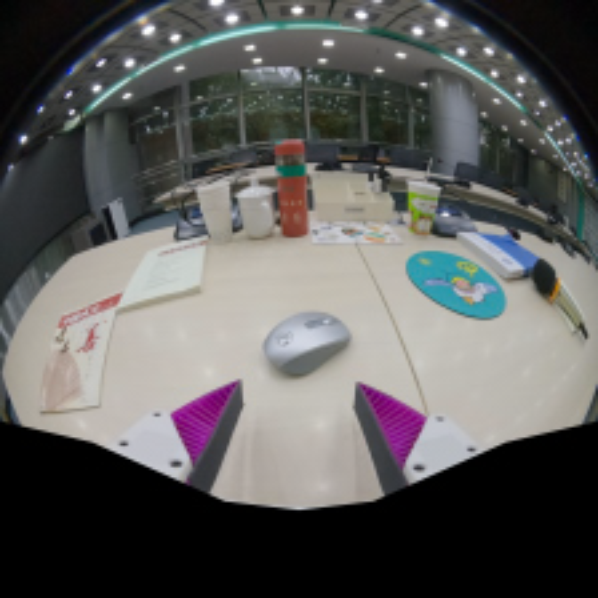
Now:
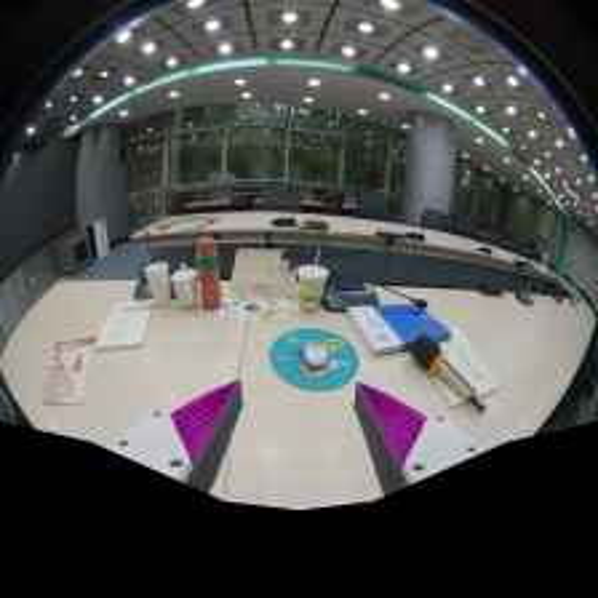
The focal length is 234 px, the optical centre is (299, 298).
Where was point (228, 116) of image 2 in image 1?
[239, 83]
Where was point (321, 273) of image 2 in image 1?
[434, 187]
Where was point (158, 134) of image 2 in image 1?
[167, 111]
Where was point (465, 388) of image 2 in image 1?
[577, 314]
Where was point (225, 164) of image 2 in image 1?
[244, 128]
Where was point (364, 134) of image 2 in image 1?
[382, 93]
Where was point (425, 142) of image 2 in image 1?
[447, 99]
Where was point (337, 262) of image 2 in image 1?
hidden
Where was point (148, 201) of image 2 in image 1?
[165, 175]
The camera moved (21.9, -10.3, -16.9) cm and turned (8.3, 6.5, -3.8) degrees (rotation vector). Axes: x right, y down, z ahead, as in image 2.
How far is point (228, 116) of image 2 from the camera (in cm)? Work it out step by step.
In image 1: (239, 83)
Lens distortion: too large to triangulate
Depth by eye ≈ 381.8 cm
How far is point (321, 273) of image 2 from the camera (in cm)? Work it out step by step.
In image 1: (434, 187)
Lens distortion: too large to triangulate
Depth by eye ≈ 67.4 cm
